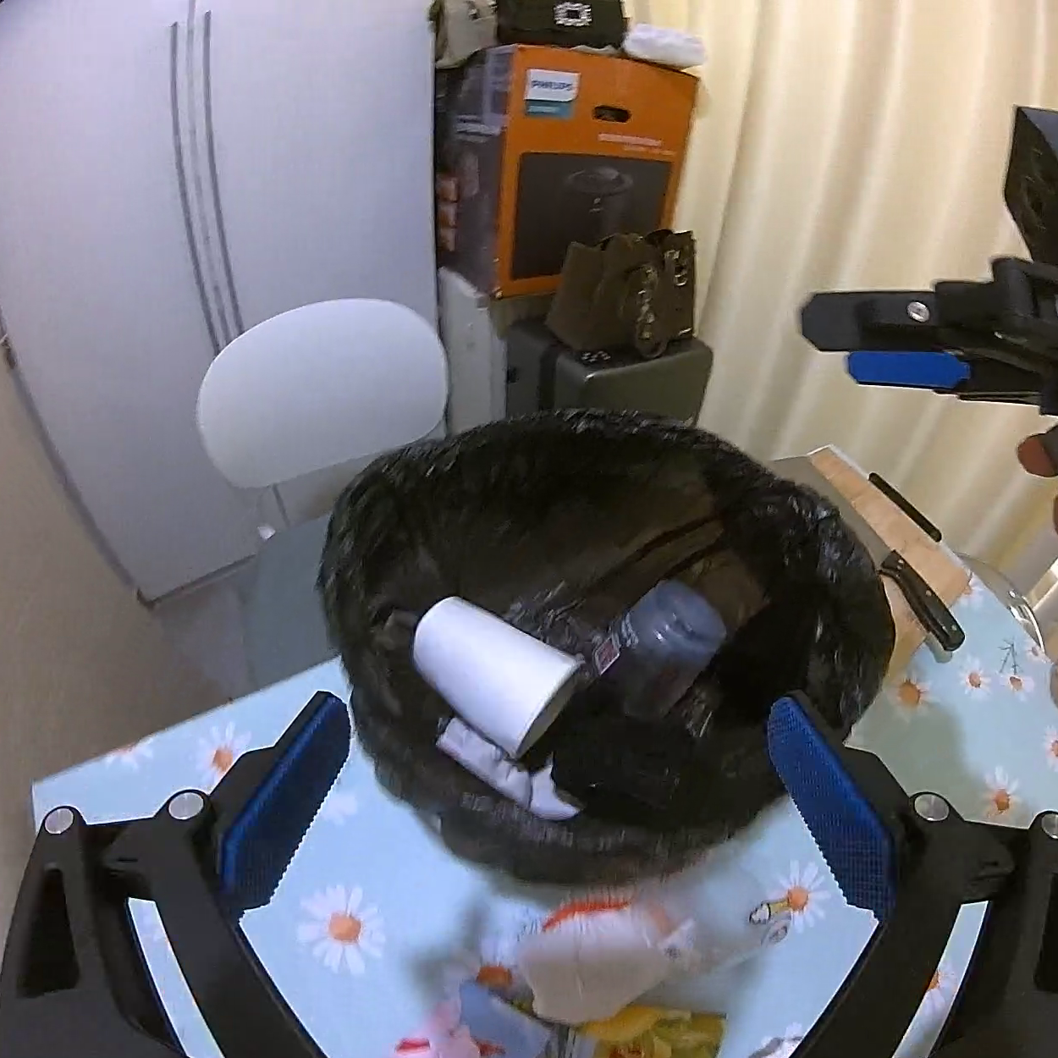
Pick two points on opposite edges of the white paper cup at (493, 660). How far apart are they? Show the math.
True size ≈ 6.1 cm
Endpoints: (455, 713), (516, 629)
Size in the image = √((516 − 455)² + (713 − 629)²) = 104 px
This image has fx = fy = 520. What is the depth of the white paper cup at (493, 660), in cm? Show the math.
Depth = focal length × true size / size in the image = 520 × 6.1 / 104 = 30.5 cm
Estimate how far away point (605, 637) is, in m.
0.375
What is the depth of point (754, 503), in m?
0.277
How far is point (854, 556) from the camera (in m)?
0.219
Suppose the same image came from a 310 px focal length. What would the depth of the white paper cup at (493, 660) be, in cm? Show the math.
Depth = focal length × true size / size in the image = 310 × 6.1 / 104 = 18.2 cm
